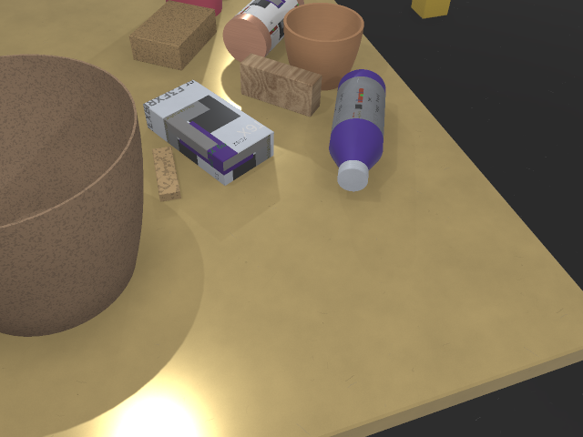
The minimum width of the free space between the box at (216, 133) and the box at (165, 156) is 7 mm.
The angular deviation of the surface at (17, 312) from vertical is 12°.
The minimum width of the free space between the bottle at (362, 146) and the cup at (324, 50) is 27 mm.
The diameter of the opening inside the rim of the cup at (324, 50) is 90 mm.
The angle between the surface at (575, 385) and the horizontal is 0°.
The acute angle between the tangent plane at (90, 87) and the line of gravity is 4°.
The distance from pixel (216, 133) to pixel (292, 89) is 119 mm.
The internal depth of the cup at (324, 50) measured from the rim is 67 mm.
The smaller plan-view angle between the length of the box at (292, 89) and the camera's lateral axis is 28°.
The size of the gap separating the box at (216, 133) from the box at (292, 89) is 52 mm.
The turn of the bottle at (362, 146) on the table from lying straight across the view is 82°.
